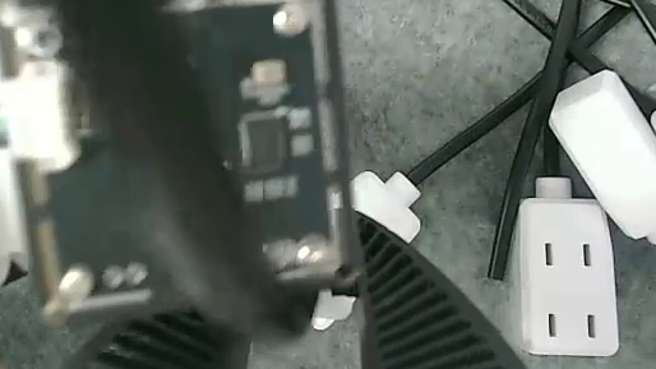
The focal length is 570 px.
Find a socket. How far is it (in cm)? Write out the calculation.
Pixel: (572, 284)
Edge pixels: (562, 178), (562, 355)
Size in the image = 355 - 178 = 177 px
True size: about 5.6 cm
Distance from the camera = focal length * true size / size in the image = 570 * 5.6 / 177 = 18.0 cm
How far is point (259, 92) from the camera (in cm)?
9.9
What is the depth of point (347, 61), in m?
0.214
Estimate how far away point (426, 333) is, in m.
0.091
